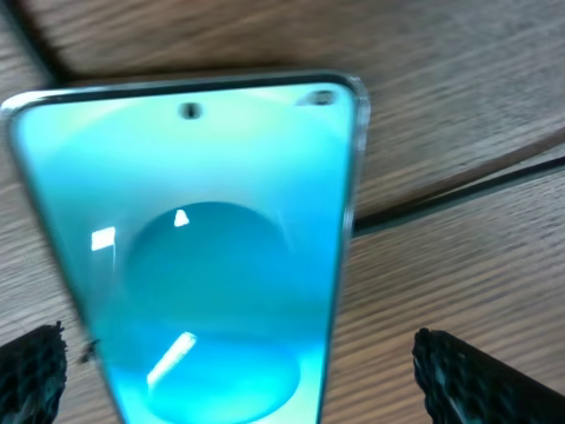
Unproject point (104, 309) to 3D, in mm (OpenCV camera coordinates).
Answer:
(-46, 25, 94)

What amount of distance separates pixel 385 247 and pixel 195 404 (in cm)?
7.7

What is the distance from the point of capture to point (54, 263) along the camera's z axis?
9.7 cm

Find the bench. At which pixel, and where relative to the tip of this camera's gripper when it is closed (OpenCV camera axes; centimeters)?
(483, 83), offset (6.2, -6.8, 0.9)

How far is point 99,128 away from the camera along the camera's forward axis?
0.07 m

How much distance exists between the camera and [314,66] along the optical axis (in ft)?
0.29

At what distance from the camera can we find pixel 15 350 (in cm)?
7.2

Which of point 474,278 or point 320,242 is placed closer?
point 320,242

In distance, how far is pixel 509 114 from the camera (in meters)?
0.11

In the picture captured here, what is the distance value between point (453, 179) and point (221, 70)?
7.5cm

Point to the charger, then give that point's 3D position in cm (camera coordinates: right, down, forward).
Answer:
(530, 173), at (7.6, -1.2, 12.4)

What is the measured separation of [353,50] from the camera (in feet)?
0.30

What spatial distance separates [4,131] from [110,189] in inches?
1.07

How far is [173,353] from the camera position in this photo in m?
0.10

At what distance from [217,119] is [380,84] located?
4.4 cm

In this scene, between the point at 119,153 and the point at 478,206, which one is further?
the point at 478,206

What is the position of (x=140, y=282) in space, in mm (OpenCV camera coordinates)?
(-35, 17, 92)

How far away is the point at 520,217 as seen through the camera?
0.13 meters
